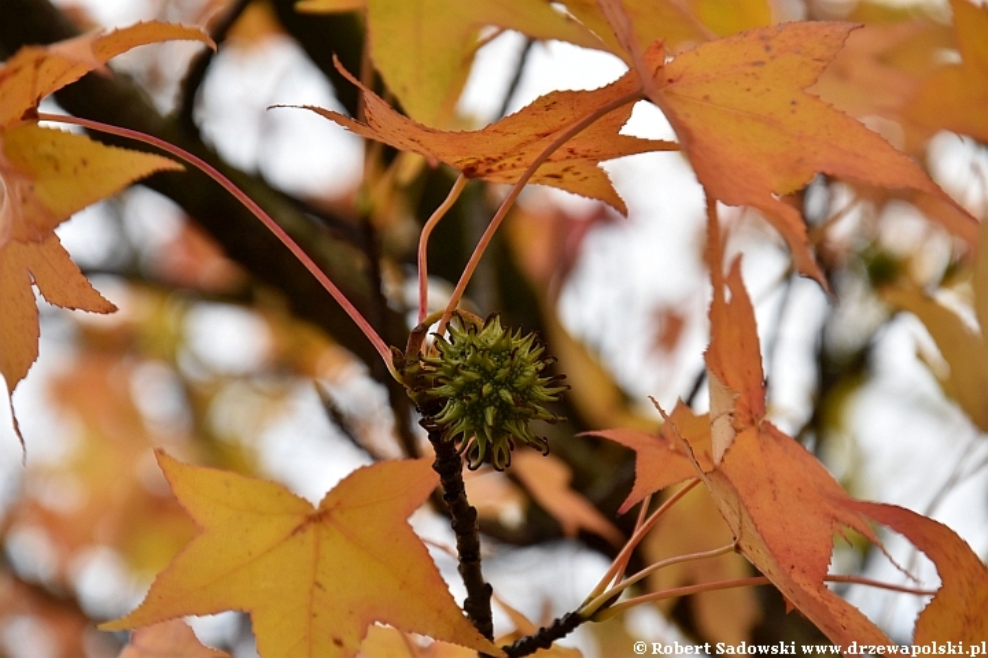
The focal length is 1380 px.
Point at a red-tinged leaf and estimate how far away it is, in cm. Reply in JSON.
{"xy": [522, 139], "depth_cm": 30.6}
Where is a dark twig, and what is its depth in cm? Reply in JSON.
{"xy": [463, 527], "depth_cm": 31.7}
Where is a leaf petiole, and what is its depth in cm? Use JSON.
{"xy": [516, 192], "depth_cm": 30.4}
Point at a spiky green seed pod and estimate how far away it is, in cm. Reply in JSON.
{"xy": [490, 390], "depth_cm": 31.1}
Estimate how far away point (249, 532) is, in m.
0.329
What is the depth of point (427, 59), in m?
0.354
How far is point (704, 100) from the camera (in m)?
0.305
